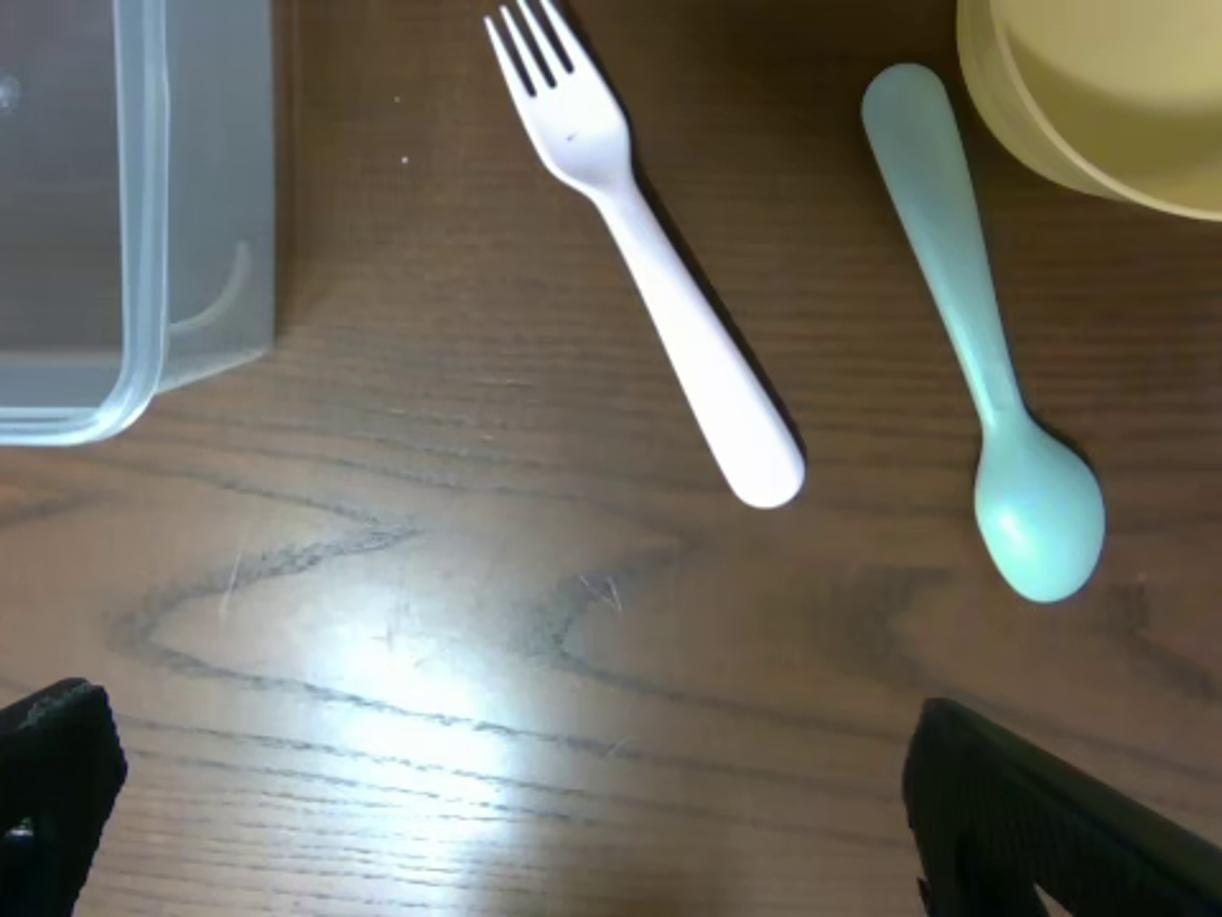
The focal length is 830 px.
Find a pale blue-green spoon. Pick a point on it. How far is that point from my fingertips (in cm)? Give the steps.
Where the fingertips would meet: at (497, 758), depth ≈ 9.5 cm
Pale blue-green spoon: at (1042, 510), depth ≈ 23.4 cm
Forward = object depth − fingertip depth = 23.4 − 9.5 = 13.9 cm
Right of the fingertips ≈ 15.5 cm
Down from the fingertips ≈ -1.9 cm
Total distance = √(forward² + right² + down²) = √(13.9² + 15.5² + (-1.9)²) = 20.9 cm
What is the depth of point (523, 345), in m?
0.25
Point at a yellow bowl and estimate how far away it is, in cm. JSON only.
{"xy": [1149, 98], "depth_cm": 21.9}
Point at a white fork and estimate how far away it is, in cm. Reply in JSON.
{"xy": [566, 103], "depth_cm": 23.2}
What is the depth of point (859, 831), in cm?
26.5
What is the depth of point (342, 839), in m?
0.28
